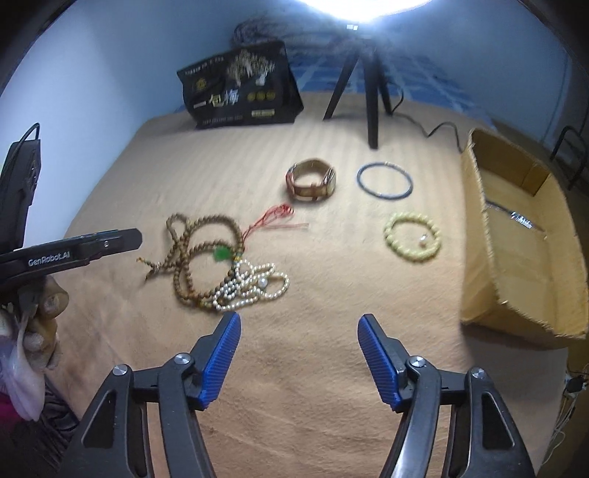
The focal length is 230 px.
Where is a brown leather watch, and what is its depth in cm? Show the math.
Position in the image: (303, 193)
Endpoints: (287, 187), (335, 173)
Apparent size = √((335 − 287)² + (187 − 173)²) = 50 px
Physical size ≈ 5.7 cm
Depth = focal length × physical size / apparent size = 230 × 5.7 / 50 = 26.2 cm
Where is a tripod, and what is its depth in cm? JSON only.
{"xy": [377, 83], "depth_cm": 24.0}
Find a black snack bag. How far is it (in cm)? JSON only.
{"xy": [246, 85], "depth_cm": 32.0}
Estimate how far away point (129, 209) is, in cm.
31.7
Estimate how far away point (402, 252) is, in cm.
20.2
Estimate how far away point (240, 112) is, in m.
0.364
